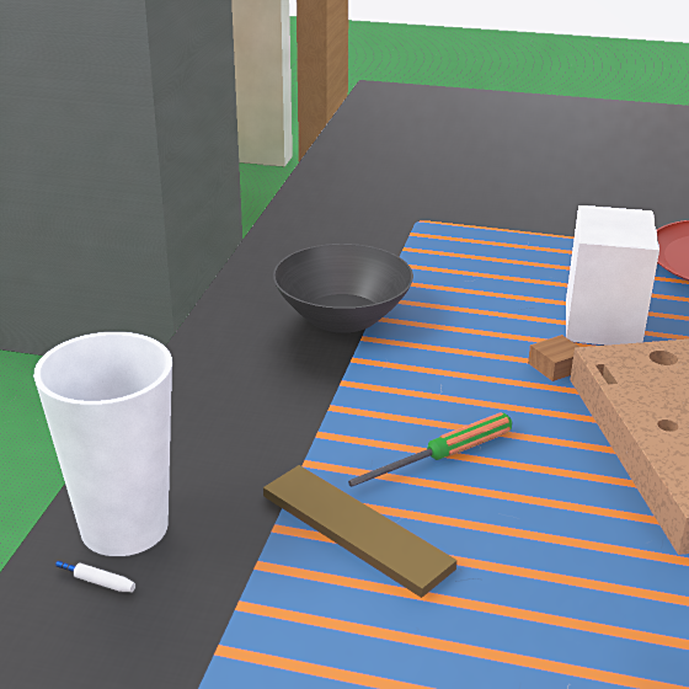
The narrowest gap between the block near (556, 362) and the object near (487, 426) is 71 mm.
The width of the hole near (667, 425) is 13 mm.
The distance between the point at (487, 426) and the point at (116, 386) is 244 mm.
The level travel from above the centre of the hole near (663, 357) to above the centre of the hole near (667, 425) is 84 mm.
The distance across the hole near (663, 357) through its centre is 20 mm.
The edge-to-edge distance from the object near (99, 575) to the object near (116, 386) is 15 mm.
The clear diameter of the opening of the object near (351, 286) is 107 mm.
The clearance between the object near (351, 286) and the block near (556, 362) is 103 mm.
